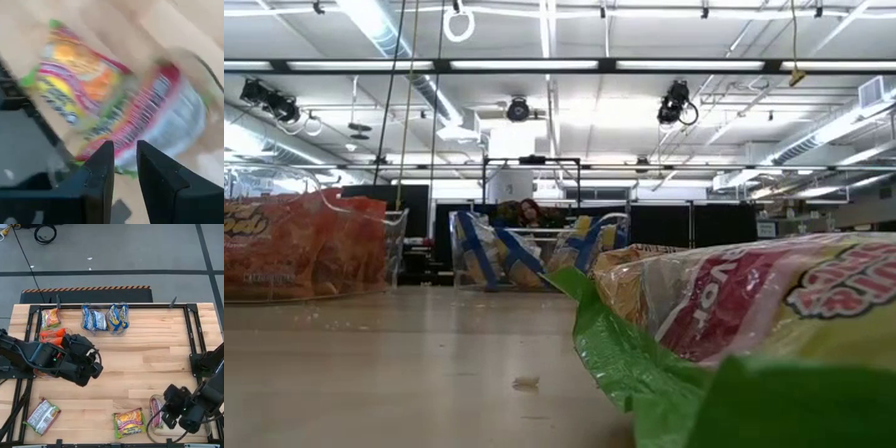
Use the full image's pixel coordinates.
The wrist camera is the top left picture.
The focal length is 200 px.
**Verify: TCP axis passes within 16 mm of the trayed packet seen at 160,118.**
nope

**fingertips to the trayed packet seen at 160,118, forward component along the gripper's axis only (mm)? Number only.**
61

